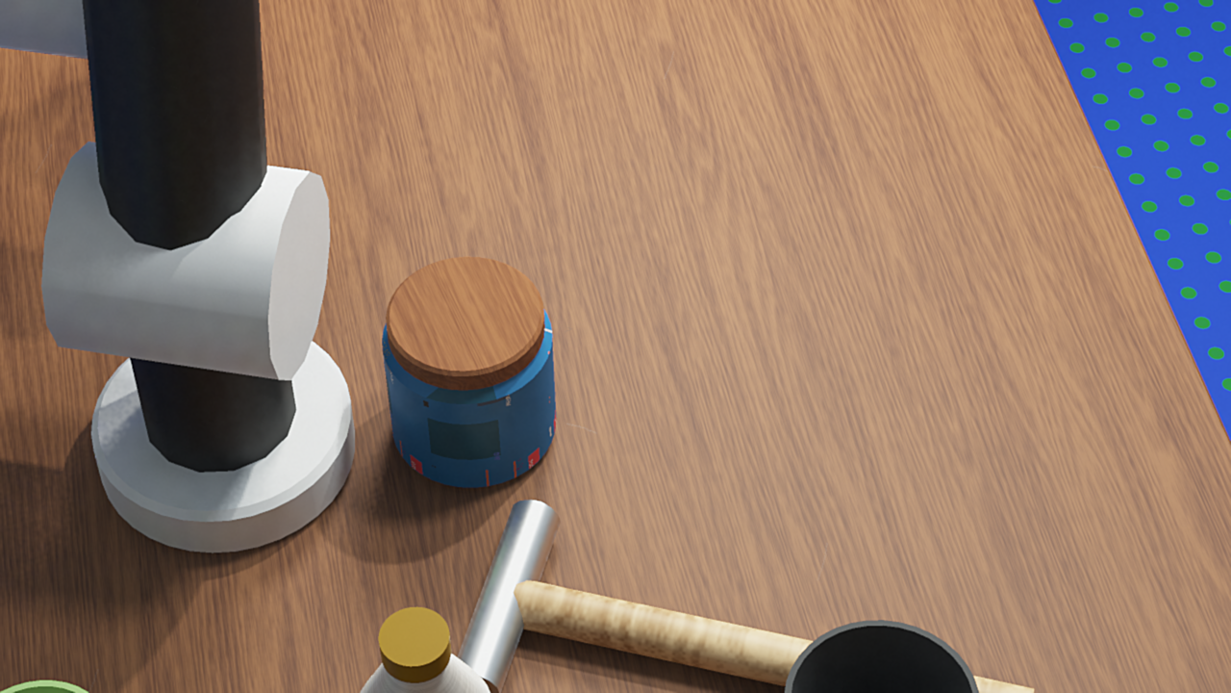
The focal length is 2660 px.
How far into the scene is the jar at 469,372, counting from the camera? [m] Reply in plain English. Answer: 1.35 meters or so.
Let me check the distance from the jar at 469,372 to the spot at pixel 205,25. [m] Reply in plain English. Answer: Estimated: 0.24 meters.
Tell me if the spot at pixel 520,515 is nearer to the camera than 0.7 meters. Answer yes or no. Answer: No.
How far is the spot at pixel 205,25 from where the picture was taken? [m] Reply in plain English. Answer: Close to 1.20 meters.
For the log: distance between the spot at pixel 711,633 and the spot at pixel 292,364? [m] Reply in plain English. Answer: Estimated: 0.25 meters.
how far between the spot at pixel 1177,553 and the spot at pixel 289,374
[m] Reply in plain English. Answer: It comes to 0.47 meters.
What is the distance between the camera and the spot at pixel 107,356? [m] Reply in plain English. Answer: The spot at pixel 107,356 sits about 1.48 meters away.
